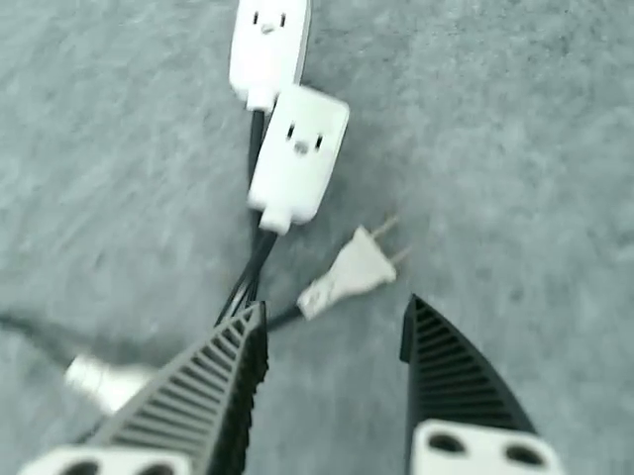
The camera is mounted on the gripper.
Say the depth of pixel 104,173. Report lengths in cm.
Approx. 21.5 centimeters.
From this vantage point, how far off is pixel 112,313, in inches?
Approx. 8.0 inches.
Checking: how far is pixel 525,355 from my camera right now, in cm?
Approx. 18.6 centimeters.
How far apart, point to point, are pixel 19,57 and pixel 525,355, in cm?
Approx. 27.3 centimeters.
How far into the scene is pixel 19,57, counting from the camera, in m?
Approx. 0.224 meters.
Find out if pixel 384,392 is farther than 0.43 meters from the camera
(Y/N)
N.
